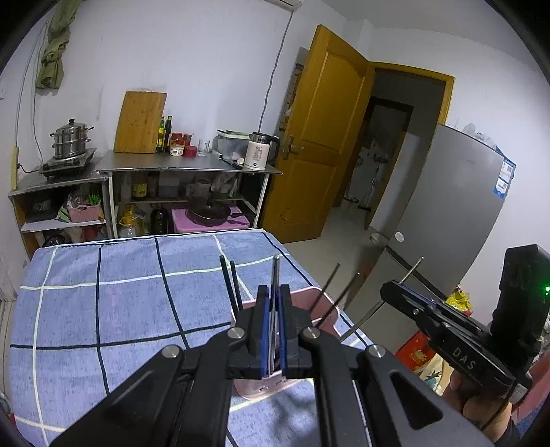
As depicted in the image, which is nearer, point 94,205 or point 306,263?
point 94,205

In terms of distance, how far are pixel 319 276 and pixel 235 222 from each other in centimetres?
82.8

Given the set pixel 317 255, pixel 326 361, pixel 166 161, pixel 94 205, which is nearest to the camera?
pixel 326 361

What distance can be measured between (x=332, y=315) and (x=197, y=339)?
0.23 m

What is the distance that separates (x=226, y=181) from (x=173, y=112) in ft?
2.23

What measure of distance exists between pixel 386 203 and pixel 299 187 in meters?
1.70

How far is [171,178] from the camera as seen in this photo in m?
1.33

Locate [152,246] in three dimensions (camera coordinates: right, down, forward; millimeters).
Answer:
(-306, 26, 479)

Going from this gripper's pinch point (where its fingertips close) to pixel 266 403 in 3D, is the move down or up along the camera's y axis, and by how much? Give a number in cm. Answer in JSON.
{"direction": "down", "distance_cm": 22.4}

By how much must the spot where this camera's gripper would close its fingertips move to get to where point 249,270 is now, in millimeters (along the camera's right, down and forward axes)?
(-55, 50, 389)

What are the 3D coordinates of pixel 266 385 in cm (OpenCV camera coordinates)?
(-0.8, 20.9, 24.4)

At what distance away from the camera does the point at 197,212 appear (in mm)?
1359

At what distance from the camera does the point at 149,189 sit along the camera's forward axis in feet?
4.22

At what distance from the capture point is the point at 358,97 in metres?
1.48

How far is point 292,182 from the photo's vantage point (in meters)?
1.65

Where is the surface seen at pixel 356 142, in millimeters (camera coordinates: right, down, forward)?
(1382, -1519, 3007)

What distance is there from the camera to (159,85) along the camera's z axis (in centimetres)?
101.2

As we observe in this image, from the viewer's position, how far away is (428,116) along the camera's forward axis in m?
1.84

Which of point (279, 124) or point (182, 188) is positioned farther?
point (279, 124)

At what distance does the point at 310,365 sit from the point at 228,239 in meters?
0.55

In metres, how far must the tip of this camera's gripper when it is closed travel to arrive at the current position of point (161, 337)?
0.29

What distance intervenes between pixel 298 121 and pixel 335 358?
1561 mm

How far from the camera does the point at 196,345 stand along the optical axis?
12.20 inches

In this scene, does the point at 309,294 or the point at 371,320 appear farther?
the point at 371,320

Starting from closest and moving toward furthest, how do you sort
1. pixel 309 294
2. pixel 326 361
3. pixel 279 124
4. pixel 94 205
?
pixel 326 361 < pixel 309 294 < pixel 94 205 < pixel 279 124

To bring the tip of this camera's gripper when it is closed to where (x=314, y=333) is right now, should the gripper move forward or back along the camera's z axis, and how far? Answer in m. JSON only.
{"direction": "back", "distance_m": 0.053}

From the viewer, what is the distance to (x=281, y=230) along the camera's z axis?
189.1 cm
